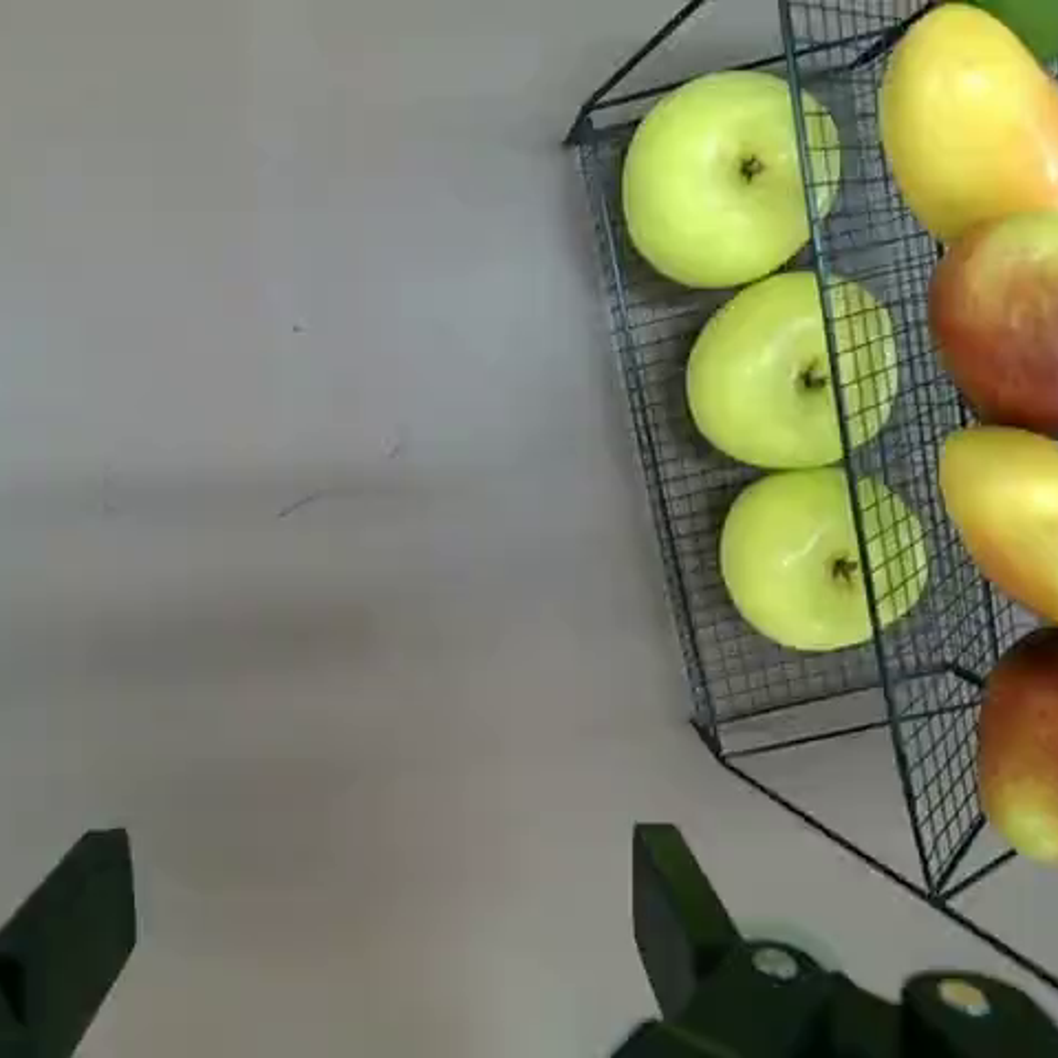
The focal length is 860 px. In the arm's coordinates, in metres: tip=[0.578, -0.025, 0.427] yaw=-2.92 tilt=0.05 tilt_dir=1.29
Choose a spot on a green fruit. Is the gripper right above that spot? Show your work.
Green fruit: pixel (1054, 38)
Spot straight below the gripper: (441, 515)
Error right in the picture ≈ 0.231 m
Error up in the picture ≈ 0.206 m
Picture right, in the arm's axes = (cos(yaw), sin(yaw)) = (cos(-2.92), sin(-2.92)) = (-0.976, -0.220)
Picture up, in the arm's axes = (-sin(yaw), cos(yaw)) = (0.220, -0.976)
Move = error right × picture right + error up × picture up = 0.231 × (-0.976, -0.220) + 0.206 × (0.220, -0.976) = (-0.180, -0.252) m
New position = tip + move = (0.578, -0.025) + (-0.180, -0.252) = (0.398, -0.277) m
Distance to move = √((-0.180)² + (-0.252)²) = 0.310 m
Lined up (within 0.02 m)? 0.310 ≥ 0.02, so no
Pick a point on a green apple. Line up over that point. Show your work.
Green apple: pixel (790, 549)
Spot straight below the gripper: (441, 515)
Error right in the picture ≈ 0.194 m
Error up in the picture ≈ -0.007 m
Picture right, in the arm's axes = (cos(yaw), sin(yaw)) = (cos(-2.92), sin(-2.92)) = (-0.976, -0.220)
Picture up, in the arm's axes = (-sin(yaw), cos(yaw)) = (0.220, -0.976)
Move = error right × picture right + error up × picture up = 0.194 × (-0.976, -0.220) + (-0.007) × (0.220, -0.976) = (-0.191, -0.036) m
New position = tip + move = (0.578, -0.025) + (-0.191, -0.036) = (0.387, -0.061) m
Distance to move = √((-0.191)² + (-0.036)²) = 0.194 m
Lined up before moving (within 0.02 m)? 0.194 ≥ 0.02, so no
